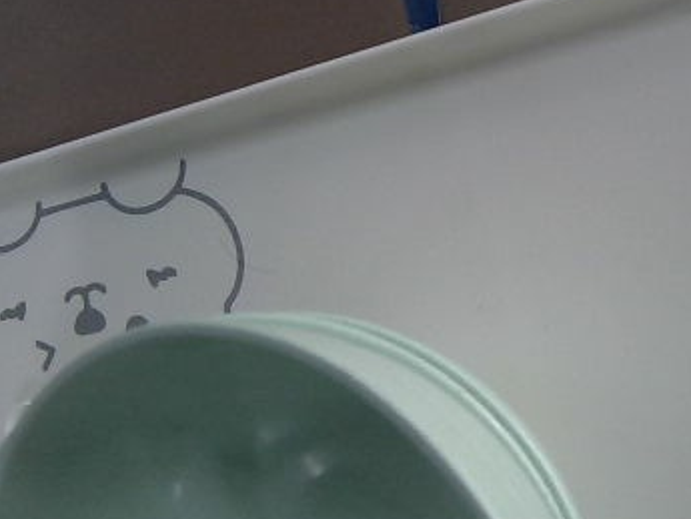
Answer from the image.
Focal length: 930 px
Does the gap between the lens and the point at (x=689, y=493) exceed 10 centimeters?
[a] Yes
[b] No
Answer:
a
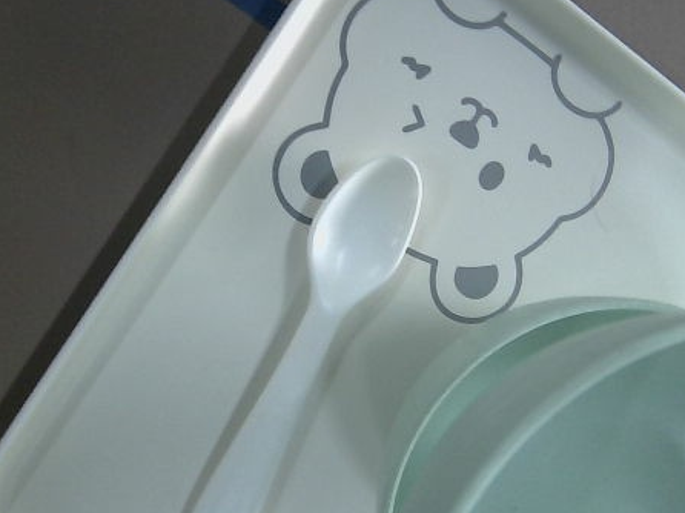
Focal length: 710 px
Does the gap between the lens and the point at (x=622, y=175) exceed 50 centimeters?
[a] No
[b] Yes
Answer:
a
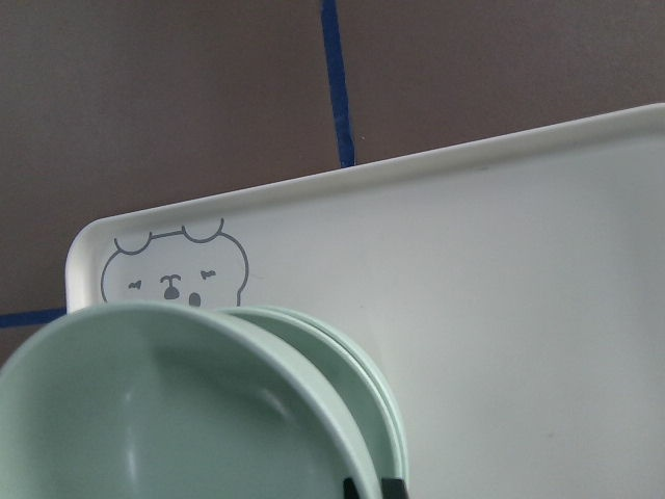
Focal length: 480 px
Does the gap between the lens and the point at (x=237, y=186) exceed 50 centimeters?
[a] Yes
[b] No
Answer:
b
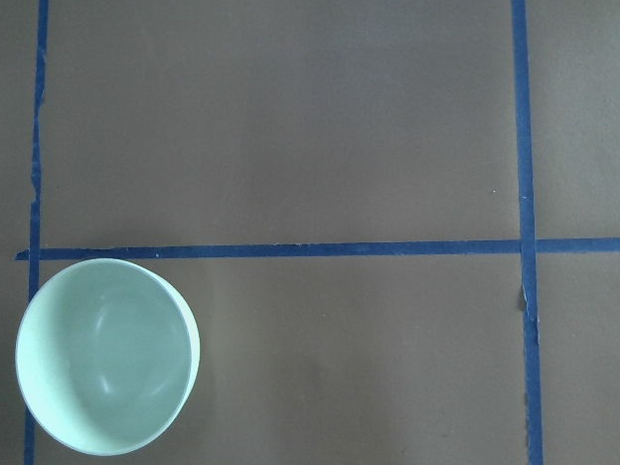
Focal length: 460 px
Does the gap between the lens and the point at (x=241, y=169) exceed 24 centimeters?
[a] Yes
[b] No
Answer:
a
